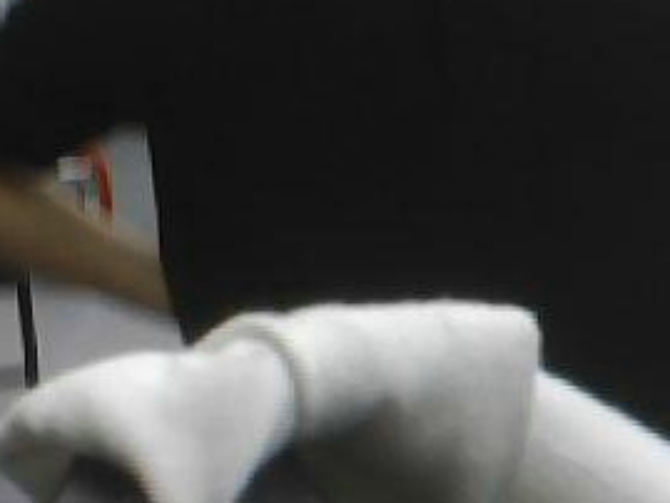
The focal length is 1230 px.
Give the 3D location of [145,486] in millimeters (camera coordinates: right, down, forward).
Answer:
(-15, 19, 100)

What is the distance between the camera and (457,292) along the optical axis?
749 millimetres

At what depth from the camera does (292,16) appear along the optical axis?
71.7cm

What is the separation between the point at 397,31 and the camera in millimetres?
712

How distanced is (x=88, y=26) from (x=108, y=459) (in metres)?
0.69

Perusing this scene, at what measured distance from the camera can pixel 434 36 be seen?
710mm

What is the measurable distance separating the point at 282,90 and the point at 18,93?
19.5 cm

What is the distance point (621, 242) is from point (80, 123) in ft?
1.15

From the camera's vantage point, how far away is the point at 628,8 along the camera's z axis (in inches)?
28.24

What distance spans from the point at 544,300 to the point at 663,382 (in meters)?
0.10

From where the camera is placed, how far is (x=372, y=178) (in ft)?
2.40

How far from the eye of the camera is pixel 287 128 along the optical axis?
73.0cm

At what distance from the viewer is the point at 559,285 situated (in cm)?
75.3

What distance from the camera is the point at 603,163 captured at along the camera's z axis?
2.413ft

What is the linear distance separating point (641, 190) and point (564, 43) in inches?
3.94

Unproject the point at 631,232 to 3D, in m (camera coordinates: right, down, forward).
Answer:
(0.171, -0.012, 0.751)

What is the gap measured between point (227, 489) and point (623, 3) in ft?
2.16

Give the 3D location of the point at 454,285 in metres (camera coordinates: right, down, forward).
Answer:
(0.070, 0.020, 0.747)
